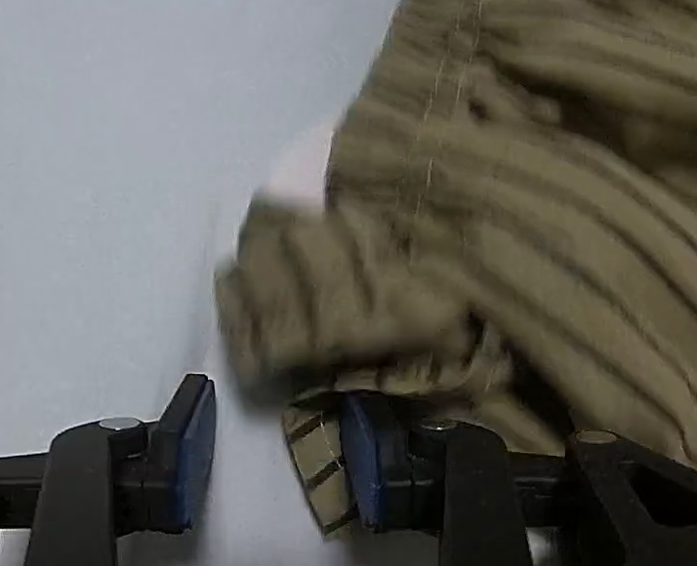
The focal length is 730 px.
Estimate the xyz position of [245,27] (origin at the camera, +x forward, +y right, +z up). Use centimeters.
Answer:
(22.5, -3.4, 8.4)

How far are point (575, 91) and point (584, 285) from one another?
0.187 feet

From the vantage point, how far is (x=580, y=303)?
0.483 ft

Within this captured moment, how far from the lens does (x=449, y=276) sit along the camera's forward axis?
0.149 metres

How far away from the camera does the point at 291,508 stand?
17.5cm

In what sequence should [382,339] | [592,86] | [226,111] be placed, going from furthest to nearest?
[226,111], [592,86], [382,339]

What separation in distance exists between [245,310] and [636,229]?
0.090 meters

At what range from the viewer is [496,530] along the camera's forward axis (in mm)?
75

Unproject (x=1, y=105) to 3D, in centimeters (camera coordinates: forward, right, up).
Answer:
(19.1, -10.3, 5.1)

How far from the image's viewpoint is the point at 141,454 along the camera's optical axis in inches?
3.91

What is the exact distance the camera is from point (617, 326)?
146mm

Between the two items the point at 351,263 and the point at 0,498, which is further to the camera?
the point at 351,263

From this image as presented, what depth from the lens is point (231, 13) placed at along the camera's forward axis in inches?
8.91

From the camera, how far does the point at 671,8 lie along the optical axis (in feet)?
0.639

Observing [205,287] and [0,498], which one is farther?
[205,287]

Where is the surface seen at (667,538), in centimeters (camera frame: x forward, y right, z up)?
(6.9, 3.5, -2.8)

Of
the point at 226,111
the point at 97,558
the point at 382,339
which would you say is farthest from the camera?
the point at 226,111

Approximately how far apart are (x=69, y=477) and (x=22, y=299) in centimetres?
10.8

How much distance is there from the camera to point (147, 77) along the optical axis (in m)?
0.208

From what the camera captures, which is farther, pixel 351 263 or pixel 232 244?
pixel 232 244

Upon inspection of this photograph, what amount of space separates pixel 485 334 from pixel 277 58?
4.88 inches

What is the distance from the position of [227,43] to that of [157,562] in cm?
15.8
